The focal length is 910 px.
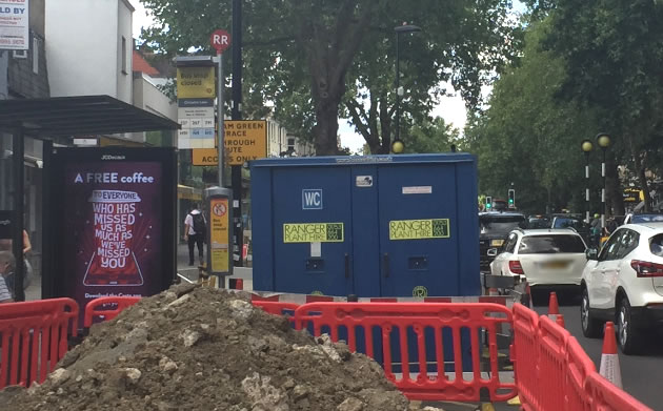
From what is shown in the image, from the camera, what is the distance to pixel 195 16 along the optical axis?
25578mm

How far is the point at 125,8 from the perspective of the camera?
34344 mm

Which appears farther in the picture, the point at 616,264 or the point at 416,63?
the point at 416,63

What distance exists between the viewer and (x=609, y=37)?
23359mm

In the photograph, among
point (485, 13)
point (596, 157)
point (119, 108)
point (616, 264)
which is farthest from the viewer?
point (596, 157)

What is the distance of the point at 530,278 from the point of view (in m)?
17.2

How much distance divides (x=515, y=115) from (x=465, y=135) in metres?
22.3

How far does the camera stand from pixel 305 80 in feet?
106

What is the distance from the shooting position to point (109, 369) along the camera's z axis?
17.1 ft

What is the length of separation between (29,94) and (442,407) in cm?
2081

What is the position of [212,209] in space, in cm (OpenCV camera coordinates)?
(-136, 5, 1037)

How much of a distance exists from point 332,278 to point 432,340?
1256mm

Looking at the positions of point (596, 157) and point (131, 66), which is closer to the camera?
point (131, 66)

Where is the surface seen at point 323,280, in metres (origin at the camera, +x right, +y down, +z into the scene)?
(-0.08, 0.74, 9.04)

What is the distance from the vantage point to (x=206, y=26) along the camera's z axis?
25.4 meters

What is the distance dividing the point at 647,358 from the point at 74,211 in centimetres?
676

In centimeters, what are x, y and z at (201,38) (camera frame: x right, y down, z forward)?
(-365, -470, 2567)

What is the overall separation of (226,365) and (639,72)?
19.8m

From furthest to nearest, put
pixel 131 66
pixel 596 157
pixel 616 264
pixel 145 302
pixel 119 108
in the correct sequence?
pixel 596 157 > pixel 131 66 > pixel 616 264 > pixel 119 108 > pixel 145 302

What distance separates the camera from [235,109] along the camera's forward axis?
16.8 metres

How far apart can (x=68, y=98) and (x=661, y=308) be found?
692cm

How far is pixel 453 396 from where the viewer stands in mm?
7234

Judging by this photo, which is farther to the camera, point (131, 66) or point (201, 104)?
point (131, 66)
